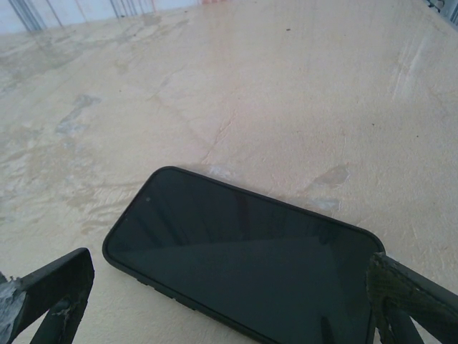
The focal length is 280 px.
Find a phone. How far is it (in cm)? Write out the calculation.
Pixel: (266, 265)
Endpoints: (227, 324), (268, 198)
Span in the image = √((268 − 227)² + (324 − 198)²) = 133 px
Physical span ≈ 7.2 cm
Distance = focal length × physical span ÷ span in the image = 280 × 7.2 ÷ 133 = 15.2 cm
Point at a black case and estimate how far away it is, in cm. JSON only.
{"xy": [144, 279], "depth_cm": 15.5}
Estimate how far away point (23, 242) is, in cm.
18.9
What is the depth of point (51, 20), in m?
0.41
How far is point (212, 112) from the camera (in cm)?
24.7
